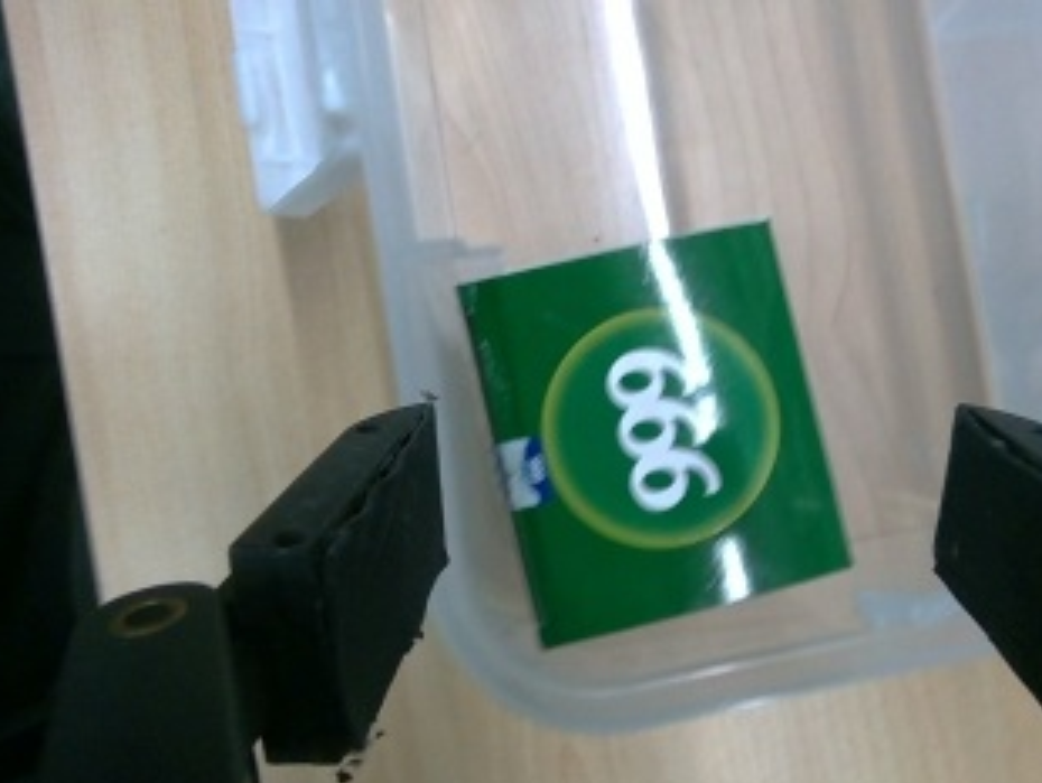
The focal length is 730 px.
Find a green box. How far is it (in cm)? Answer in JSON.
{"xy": [636, 341], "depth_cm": 16.9}
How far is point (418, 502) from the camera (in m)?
0.088
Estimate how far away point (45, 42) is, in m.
0.230
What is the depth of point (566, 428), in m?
0.167
